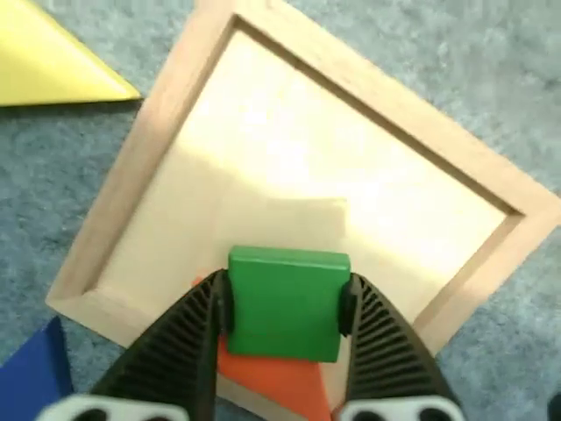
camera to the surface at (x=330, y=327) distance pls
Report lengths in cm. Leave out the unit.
11.8
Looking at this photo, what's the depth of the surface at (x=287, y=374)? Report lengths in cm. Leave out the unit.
13.7
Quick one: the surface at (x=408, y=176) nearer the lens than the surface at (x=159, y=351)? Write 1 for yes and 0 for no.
0
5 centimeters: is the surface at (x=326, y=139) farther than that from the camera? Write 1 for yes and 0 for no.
1
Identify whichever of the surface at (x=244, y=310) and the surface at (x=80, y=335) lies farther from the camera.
surface at (x=80, y=335)
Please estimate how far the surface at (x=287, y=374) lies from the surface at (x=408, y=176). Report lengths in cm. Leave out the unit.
7.8
